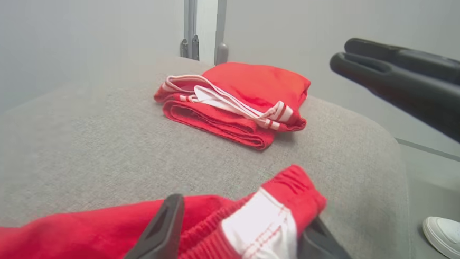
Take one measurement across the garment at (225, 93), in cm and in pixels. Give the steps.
Real size ≈ 16.1 cm
Edge pixels: (172, 76), (305, 120)
Size in pixels = √((305 − 172)² + (120 − 76)²) = 140 px
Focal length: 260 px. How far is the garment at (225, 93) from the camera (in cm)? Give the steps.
Depth = focal length × real size ÷ size in pixels = 260 × 16.1 ÷ 140 = 29.9 cm
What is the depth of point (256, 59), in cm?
89.9
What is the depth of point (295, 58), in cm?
85.2
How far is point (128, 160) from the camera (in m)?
0.243
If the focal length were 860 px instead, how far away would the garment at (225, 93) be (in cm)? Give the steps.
Depth = focal length × real size ÷ size in pixels = 860 × 16.1 ÷ 140 = 98.9 cm
